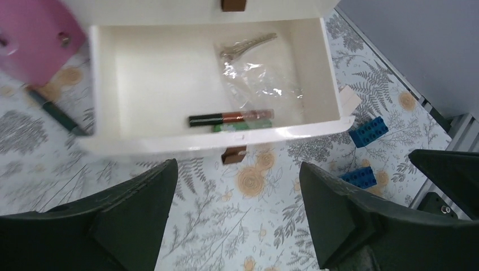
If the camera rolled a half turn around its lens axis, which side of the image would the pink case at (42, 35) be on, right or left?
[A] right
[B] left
A
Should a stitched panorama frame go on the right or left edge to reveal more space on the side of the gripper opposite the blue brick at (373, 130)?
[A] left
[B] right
A
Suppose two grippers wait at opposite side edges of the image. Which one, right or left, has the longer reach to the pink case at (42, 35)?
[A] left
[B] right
B
